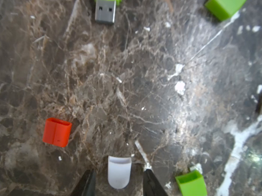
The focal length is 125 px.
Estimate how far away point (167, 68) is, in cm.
8.8
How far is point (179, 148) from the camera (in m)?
0.098
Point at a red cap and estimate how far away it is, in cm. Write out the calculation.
Pixel: (57, 132)
Edge pixels: (44, 129), (69, 135)
Size in the image = √((69 − 44)² + (135 − 129)²) = 26 px
Physical size ≈ 1.8 cm
Depth = focal length × physical size ÷ size in the image = 125 × 1.8 ÷ 26 = 8.7 cm
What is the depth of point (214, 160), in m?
0.099
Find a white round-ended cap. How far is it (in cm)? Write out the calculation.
Pixel: (118, 174)
Edge pixels: (107, 171), (130, 173)
Size in the image = √((130 − 107)² + (173 − 171)²) = 23 px
Physical size ≈ 1.7 cm
Depth = focal length × physical size ÷ size in the image = 125 × 1.7 ÷ 23 = 9.2 cm
